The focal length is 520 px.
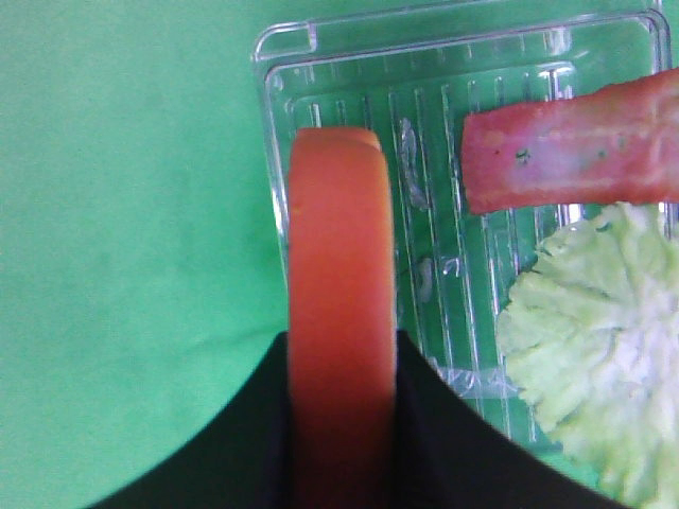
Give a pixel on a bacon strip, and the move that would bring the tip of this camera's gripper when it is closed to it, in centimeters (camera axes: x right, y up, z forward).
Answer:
(573, 143), offset (9.6, 6.7, 9.4)

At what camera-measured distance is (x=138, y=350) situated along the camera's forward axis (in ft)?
0.755

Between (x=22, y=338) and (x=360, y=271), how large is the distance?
20.4 cm

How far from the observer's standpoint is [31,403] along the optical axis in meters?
0.232

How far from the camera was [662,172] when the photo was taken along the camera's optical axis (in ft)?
0.580

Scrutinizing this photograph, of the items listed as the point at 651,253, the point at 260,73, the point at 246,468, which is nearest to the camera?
the point at 246,468

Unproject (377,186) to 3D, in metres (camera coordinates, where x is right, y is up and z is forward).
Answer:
(0.007, 0.008, 0.087)

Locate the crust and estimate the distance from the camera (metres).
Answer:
(340, 266), 0.085 metres

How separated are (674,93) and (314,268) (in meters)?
0.145

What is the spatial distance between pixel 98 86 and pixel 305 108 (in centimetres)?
8.4

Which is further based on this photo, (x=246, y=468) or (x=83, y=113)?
(x=83, y=113)

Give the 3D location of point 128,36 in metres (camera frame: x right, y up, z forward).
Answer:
(-0.084, 0.079, 0.213)

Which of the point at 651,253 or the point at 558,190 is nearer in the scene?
the point at 651,253

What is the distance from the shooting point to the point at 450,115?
0.719ft

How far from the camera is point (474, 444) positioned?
0.241 ft

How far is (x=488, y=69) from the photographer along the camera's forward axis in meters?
0.217

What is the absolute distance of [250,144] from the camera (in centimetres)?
22.0

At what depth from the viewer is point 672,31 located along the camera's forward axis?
218mm

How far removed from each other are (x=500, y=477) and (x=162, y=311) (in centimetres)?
18.9
